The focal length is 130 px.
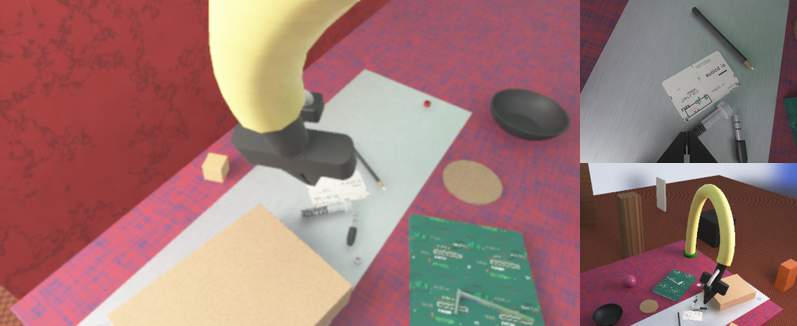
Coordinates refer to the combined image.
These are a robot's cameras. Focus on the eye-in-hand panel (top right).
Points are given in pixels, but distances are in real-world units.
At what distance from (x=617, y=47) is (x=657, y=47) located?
46 millimetres

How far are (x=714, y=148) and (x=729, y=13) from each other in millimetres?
181

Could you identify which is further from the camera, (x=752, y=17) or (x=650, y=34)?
(x=752, y=17)

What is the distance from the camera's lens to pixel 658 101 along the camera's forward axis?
0.483 ft

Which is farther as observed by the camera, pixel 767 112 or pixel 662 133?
pixel 767 112

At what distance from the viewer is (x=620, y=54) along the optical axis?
15.2 centimetres

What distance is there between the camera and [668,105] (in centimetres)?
14.8

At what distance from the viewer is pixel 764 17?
196mm

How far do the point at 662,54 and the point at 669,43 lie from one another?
0.055ft

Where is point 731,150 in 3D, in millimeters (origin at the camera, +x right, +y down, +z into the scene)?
(49, 80, 148)

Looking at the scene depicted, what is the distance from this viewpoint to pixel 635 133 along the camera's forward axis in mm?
137

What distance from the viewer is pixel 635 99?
5.66 inches

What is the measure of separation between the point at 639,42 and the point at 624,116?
8.8 centimetres

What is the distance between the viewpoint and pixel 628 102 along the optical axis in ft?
0.467

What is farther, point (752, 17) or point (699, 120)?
point (752, 17)

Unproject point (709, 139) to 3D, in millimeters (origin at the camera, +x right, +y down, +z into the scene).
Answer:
(24, 66, 147)

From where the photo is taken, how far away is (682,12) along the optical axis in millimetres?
176
